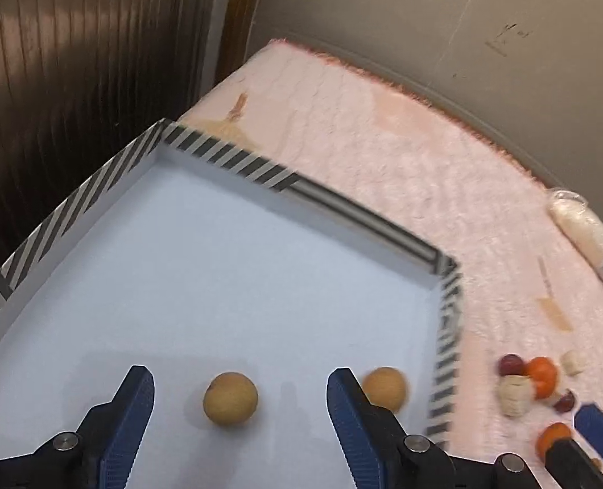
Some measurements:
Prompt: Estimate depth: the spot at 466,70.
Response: 594 millimetres

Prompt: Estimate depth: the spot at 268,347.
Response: 176 millimetres

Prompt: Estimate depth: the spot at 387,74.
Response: 636 millimetres

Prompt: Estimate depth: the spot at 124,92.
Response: 394 millimetres

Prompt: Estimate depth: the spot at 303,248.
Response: 227 millimetres

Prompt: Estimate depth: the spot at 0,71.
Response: 180 millimetres

